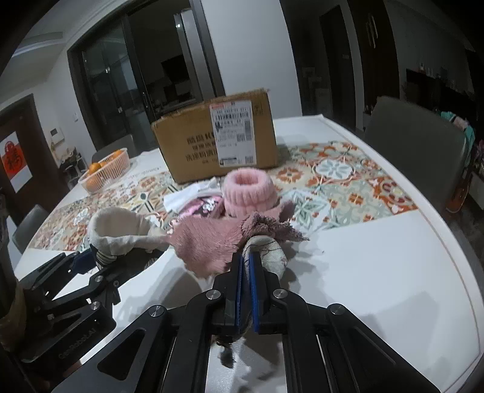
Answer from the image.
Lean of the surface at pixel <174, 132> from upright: 1°
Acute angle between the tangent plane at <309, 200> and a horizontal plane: 1°
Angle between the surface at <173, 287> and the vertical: 90°
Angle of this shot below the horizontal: 35°
